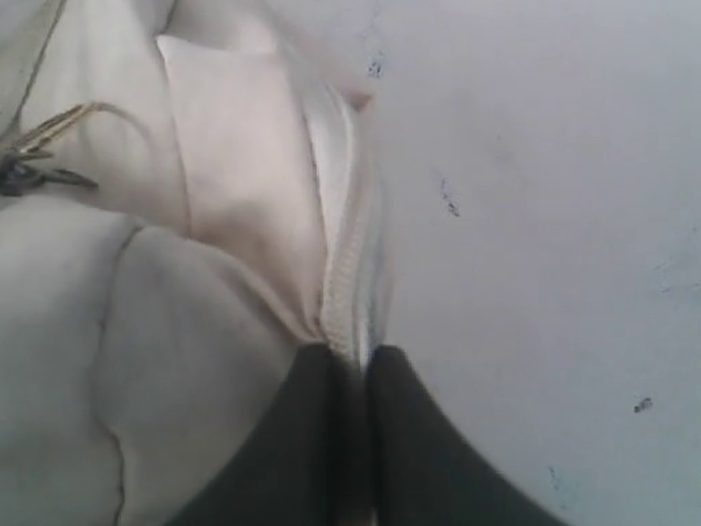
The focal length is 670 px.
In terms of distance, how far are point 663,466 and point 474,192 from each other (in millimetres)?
124

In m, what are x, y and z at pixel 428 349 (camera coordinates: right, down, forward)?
(0.032, 0.035, 0.276)

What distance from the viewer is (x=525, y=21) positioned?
28.4cm

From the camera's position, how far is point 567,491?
261 mm

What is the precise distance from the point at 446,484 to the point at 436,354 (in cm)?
20.0

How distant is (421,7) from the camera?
295 millimetres

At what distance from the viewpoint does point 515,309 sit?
0.27 meters

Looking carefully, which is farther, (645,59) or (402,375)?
(645,59)

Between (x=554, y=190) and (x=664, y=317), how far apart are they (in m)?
0.06

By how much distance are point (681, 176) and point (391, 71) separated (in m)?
0.13

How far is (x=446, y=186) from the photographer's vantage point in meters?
0.28

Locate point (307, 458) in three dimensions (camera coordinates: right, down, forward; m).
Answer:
(-0.005, 0.024, 0.084)

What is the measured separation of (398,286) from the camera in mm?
282

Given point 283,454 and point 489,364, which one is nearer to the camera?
point 283,454

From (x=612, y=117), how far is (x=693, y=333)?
89 mm

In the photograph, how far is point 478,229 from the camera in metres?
0.28

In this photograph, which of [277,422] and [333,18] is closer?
[277,422]

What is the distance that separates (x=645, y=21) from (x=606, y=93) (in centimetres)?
3.4

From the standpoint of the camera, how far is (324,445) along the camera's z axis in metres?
0.09

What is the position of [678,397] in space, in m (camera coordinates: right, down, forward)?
(0.121, 0.049, 0.255)

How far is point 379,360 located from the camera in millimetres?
111
